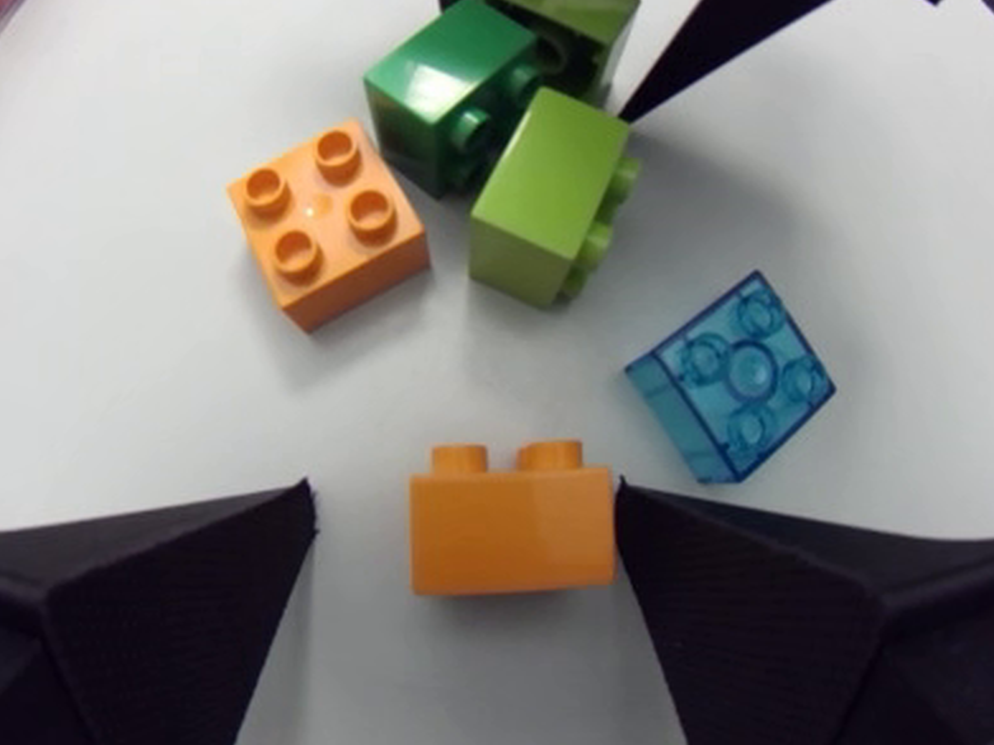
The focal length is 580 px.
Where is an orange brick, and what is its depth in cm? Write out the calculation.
Pixel: (512, 525)
Edge pixels: (410, 521), (614, 513)
Apparent size = sqrt((614 - 410)**2 + (521 - 513)**2) = 204 px
Real size ~ 3.2 cm
Distance from the camera = focal length * real size / apparent size = 580 * 3.2 / 204 = 9.1 cm
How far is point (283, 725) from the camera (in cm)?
10.4
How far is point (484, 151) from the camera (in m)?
0.12
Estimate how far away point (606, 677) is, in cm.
10.7
